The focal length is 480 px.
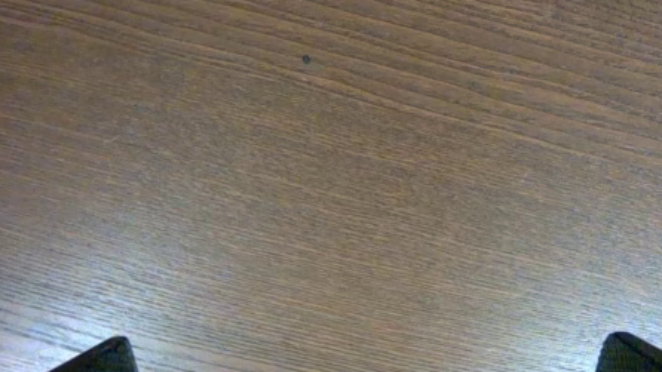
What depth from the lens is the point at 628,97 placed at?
197 mm

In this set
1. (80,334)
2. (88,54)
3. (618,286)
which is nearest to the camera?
(618,286)

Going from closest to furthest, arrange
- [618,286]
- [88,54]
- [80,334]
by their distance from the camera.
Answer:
[618,286], [88,54], [80,334]

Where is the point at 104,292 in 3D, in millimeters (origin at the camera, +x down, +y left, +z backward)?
(56, 117, -260)

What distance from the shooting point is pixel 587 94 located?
200 millimetres

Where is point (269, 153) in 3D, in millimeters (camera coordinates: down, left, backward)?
(-15, 28, -230)

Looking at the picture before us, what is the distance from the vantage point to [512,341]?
227 millimetres

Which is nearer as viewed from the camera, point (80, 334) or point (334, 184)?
point (334, 184)

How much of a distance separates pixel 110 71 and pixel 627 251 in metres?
0.255

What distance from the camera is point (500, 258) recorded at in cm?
22.0

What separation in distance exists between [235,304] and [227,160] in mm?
74

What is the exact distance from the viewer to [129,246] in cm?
25.2

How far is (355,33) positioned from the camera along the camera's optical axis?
0.213 metres

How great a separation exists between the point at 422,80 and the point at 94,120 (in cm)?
15.8

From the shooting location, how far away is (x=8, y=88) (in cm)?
24.6

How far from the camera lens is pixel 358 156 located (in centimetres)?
22.3

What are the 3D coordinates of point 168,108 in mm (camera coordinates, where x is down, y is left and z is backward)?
(-36, 76, -234)

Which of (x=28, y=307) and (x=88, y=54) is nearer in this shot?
(x=88, y=54)

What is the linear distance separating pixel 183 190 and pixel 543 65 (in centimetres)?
17.6

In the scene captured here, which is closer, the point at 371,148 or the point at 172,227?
the point at 371,148

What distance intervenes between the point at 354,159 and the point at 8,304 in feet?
0.671

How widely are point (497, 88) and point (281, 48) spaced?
0.321 ft

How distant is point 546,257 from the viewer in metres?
0.216
